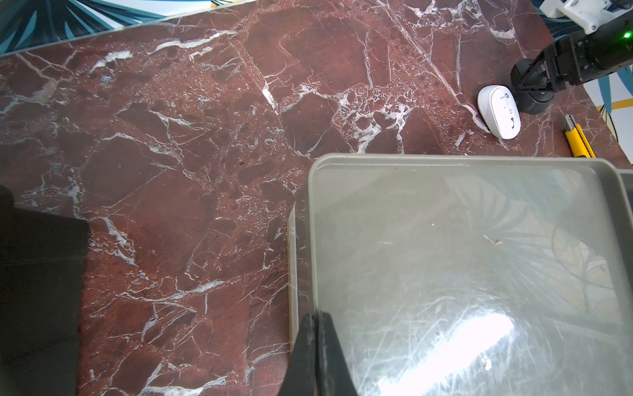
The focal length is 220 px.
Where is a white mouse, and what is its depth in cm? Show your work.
Pixel: (495, 101)
Opposite edges: (489, 85), (509, 138)
Apparent size = sqrt((509 - 489)**2 + (138 - 85)**2) = 57 px
Real size ~ 9.6 cm
Depth = focal length * real size / apparent size = 220 * 9.6 / 57 = 37.1 cm
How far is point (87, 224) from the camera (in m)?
0.27
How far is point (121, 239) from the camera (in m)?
0.27
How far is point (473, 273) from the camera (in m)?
0.14
